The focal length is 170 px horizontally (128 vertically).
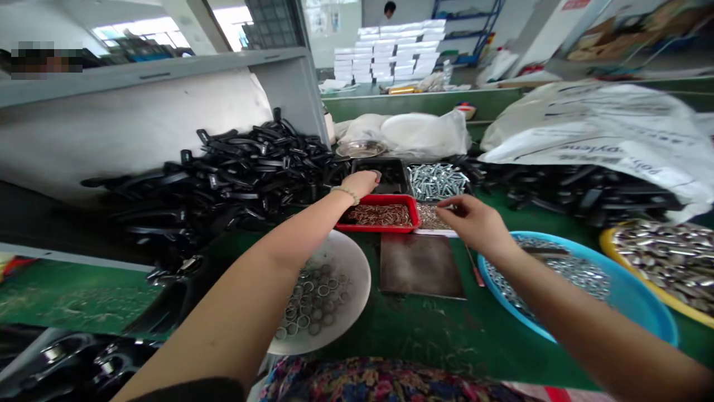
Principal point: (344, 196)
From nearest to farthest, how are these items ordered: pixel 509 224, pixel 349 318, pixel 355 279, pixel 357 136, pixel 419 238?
pixel 349 318 < pixel 355 279 < pixel 419 238 < pixel 509 224 < pixel 357 136

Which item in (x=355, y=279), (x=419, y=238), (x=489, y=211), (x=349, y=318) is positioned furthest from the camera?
(x=419, y=238)

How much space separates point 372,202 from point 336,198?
18.1 cm

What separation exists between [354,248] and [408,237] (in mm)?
131

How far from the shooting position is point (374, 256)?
390 mm

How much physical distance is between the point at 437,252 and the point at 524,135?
1.494ft

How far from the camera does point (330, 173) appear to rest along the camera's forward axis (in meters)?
0.51

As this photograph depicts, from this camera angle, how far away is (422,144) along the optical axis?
592mm

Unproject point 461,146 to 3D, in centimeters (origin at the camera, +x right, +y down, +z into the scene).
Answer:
(34.7, -19.6, 50.8)

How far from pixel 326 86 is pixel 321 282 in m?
2.04

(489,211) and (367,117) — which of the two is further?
(367,117)

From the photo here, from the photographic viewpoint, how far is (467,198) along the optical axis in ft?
0.84

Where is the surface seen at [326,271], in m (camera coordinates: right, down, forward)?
(-0.040, 0.215, 0.367)

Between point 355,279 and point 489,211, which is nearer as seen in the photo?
point 489,211

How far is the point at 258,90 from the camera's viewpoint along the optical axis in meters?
0.51

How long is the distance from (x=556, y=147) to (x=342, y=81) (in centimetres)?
190.0

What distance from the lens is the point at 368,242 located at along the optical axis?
43.2cm

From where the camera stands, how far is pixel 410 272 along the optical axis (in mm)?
342

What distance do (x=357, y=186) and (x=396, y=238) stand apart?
0.638 feet

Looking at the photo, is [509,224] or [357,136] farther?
[357,136]

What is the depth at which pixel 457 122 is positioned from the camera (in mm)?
506

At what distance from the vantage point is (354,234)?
1.472ft

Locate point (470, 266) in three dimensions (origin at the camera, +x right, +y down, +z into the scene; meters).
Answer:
(0.255, 0.190, 0.346)
